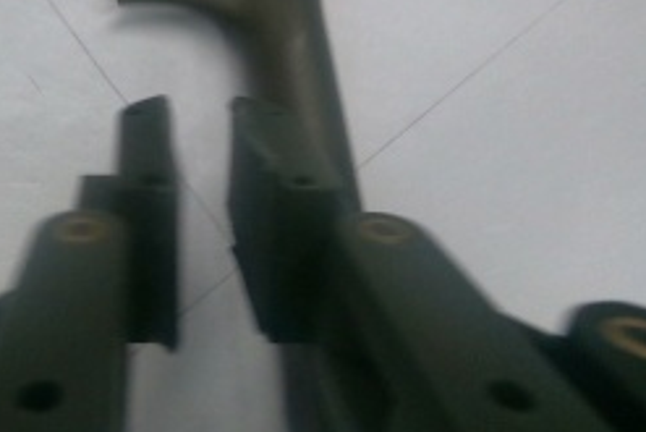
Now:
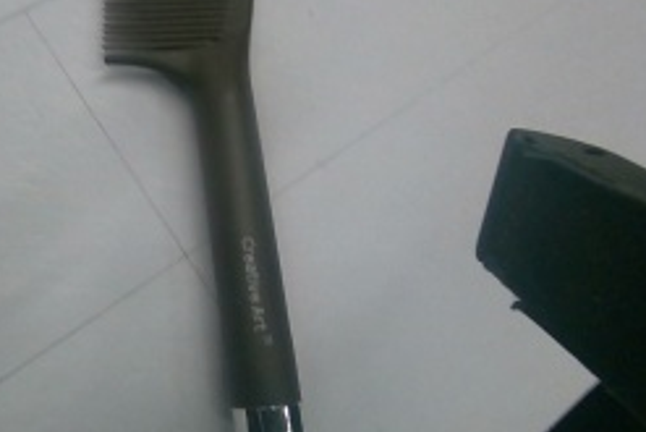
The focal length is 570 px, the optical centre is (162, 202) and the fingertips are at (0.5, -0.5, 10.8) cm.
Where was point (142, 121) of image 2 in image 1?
[171, 78]
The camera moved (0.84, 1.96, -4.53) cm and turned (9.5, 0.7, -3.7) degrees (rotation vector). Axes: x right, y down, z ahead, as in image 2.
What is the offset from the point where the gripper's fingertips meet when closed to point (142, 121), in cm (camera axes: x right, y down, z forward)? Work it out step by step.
Same point in image 1: (171, 78)
Lens distortion: small
Without the rotation = (171, 78) rotated by (-9.5, -0.7, 3.7) degrees = (169, 175)
Shift in y = 175 - 121 = 54 px
Pixels from centre = 175 - 202 = -27 px
Depth = (focal length * move down - pixels from centre * move ahead) / shift = (570 * 1.96 - (-27) * (-4.53)) / 54 = (1117.2 - 122.31) / 54 = 994.89 / 54 = 18.4 cm
Right of the camera = (x - centre x) * depth / focal length = (142 - 162) * 18.4 / 570 = -0.6 cm
Down from the camera = (y - centre y) * depth / focal length = (121 - 202) * 18.4 / 570 = -2.6 cm
From the fingertips = (right, down, depth) - fingertips = (-0.6, -2.6, 18.4) - (0.5, -0.5, 10.8) = (-1.1, -2.1, 7.6) cm
If I closed now, would that point be between the fingertips? no
